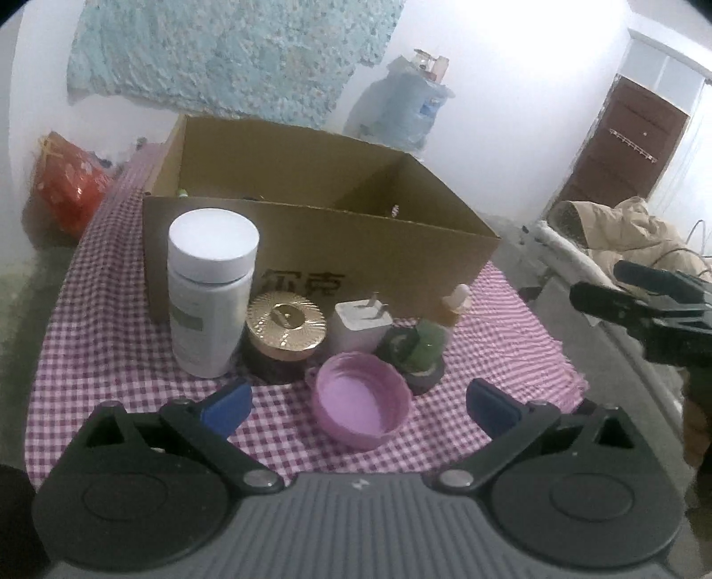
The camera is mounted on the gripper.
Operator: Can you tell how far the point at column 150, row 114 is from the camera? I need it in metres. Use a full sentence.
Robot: From the viewpoint of this photo, the point at column 150, row 114 is 1.021 m away.
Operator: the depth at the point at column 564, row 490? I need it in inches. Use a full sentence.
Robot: The camera is separated from the point at column 564, row 490 by 1.9 in.
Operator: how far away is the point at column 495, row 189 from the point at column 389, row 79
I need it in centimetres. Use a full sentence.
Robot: The estimated distance from the point at column 495, row 189 to the point at column 389, row 79 is 121.7 cm.
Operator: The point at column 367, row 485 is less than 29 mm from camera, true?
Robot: no
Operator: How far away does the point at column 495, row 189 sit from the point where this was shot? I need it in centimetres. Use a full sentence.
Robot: From the lens, the point at column 495, row 189 is about 219.0 cm away.
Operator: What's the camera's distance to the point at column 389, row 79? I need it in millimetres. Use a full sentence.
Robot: The point at column 389, row 79 sits 1368 mm from the camera.
